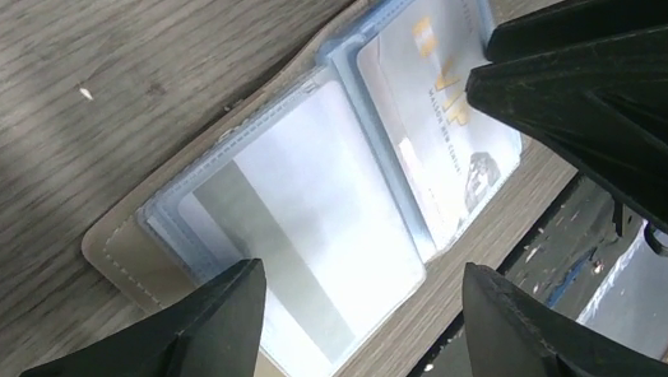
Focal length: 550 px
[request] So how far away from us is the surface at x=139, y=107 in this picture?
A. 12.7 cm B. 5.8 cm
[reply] A
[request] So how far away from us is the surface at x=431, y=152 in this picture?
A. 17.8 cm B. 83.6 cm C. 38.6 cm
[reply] A
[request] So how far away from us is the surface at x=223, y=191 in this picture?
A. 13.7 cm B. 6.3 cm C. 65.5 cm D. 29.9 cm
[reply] A
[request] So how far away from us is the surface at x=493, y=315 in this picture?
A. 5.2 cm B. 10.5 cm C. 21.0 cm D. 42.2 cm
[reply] B
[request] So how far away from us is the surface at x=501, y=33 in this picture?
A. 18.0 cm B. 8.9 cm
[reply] A
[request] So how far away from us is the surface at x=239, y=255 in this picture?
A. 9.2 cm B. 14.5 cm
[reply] B
